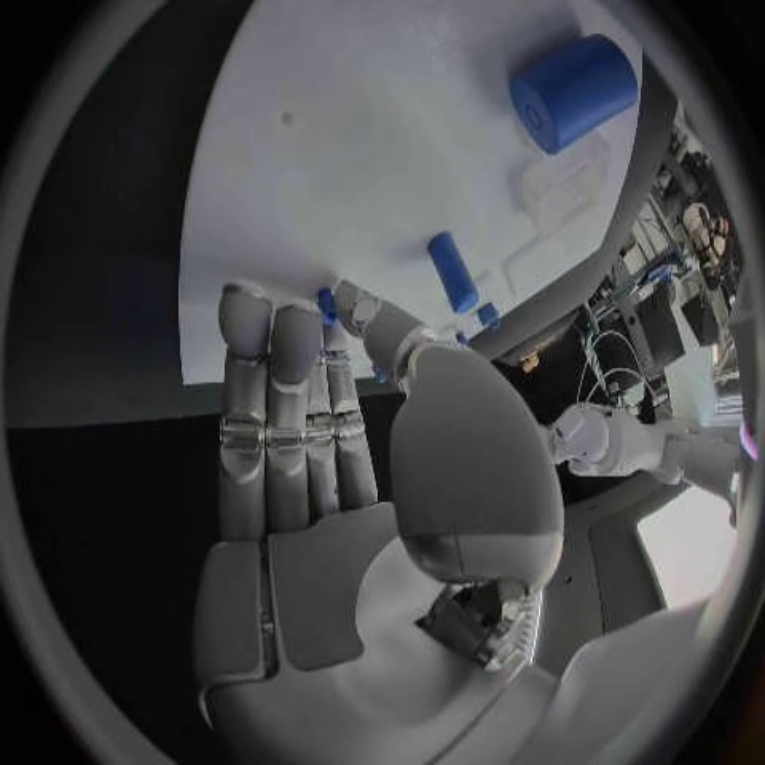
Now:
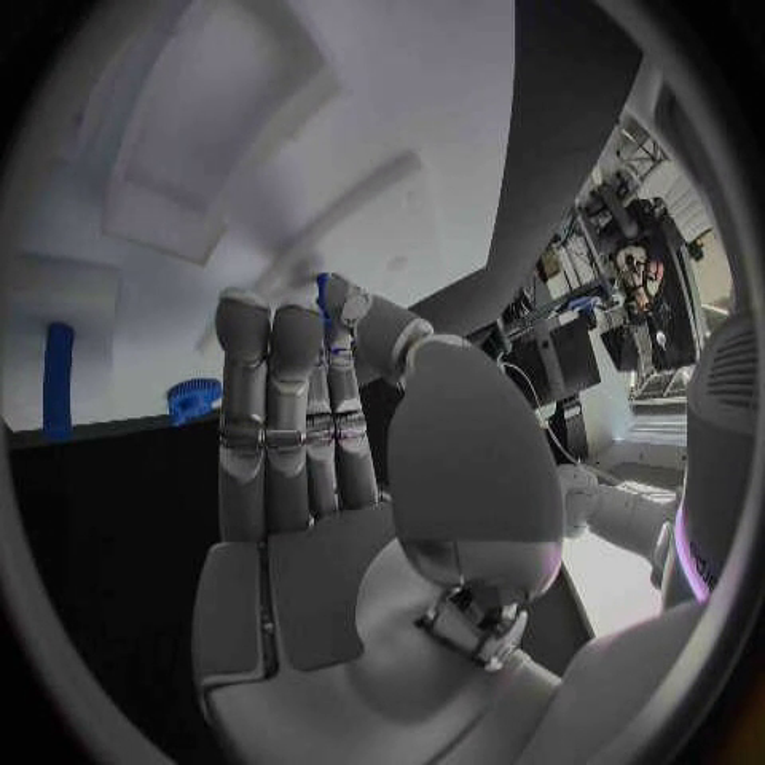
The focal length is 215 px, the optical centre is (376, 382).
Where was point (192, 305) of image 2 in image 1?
[480, 262]
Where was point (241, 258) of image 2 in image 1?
[519, 238]
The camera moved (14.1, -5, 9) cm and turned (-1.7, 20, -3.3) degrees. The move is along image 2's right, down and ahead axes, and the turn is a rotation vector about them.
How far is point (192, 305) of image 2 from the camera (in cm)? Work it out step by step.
Same point in image 1: (480, 262)
Lens distortion: too large to triangulate
Depth ~ 9.3 cm
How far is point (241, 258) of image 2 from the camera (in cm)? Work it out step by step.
Same point in image 1: (519, 238)
Lens distortion: too large to triangulate
Depth ~ 8.8 cm
